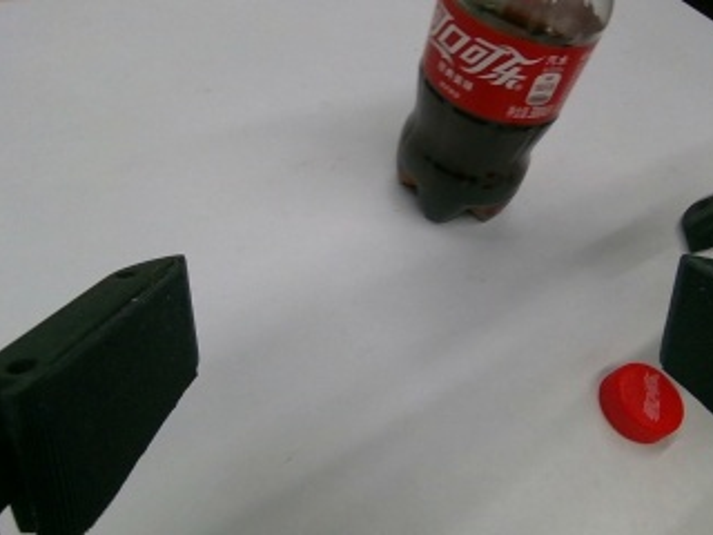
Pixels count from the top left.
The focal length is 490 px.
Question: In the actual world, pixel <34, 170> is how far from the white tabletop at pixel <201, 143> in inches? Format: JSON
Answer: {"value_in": 2.8}

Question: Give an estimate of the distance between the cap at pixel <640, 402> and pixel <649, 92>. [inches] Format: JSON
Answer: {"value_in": 10.3}

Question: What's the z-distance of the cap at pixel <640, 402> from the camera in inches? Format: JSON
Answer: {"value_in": 7.1}

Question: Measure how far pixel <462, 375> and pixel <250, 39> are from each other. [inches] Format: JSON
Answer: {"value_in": 9.5}

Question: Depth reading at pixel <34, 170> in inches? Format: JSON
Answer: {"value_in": 8.8}

